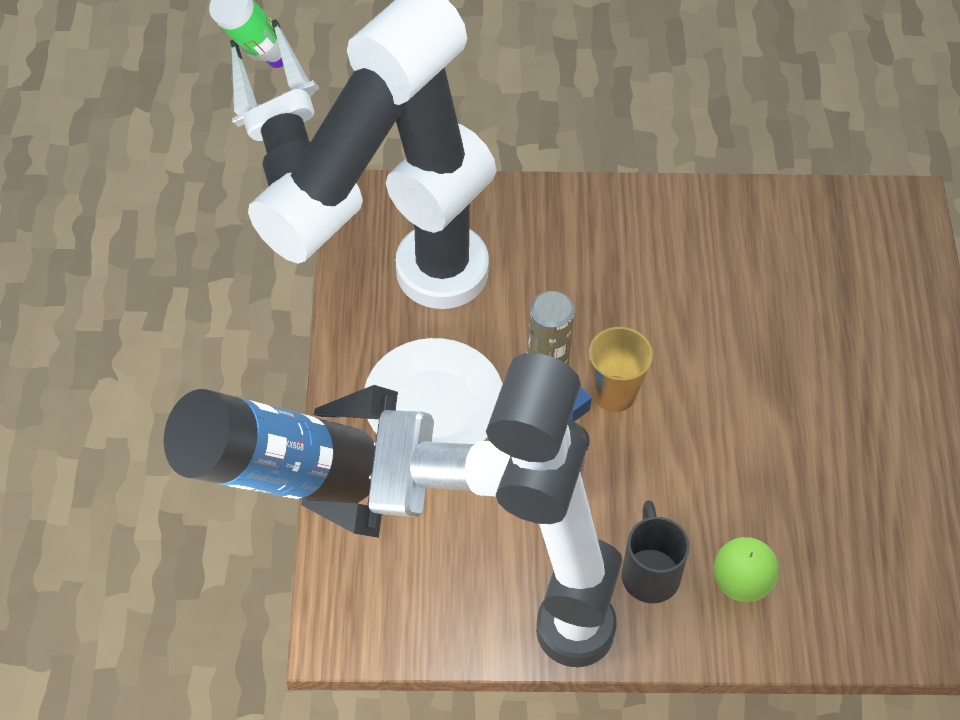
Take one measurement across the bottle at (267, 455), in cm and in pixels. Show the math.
True span ≈ 8.6 cm
Edges: (260, 491), (277, 407)
Span in pixels = √((277 - 260)² + (491 - 407)²) = 86 px
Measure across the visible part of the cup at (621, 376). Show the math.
True span ≈ 10.5 cm
Edges: (621, 327), (621, 411)
Span in pixels = 411 - 327 = 84 px
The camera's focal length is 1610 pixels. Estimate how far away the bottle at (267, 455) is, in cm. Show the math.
Distance from the camera = focal length × true span / span in pixels = 1610 × 8.6 / 86 = 161.0 cm
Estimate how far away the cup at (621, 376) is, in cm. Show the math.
Distance from the camera = focal length × true span / span in pixels = 1610 × 10.5 / 84 = 201.2 cm
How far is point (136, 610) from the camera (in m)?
2.576
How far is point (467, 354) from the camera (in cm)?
202.6
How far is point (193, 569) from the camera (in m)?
2.616
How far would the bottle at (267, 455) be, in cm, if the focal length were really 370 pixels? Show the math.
Distance from the camera = focal length × true span / span in pixels = 370 × 8.6 / 86 = 37.0 cm
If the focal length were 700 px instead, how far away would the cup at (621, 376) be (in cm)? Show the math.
Distance from the camera = focal length × true span / span in pixels = 700 × 10.5 / 84 = 87.5 cm
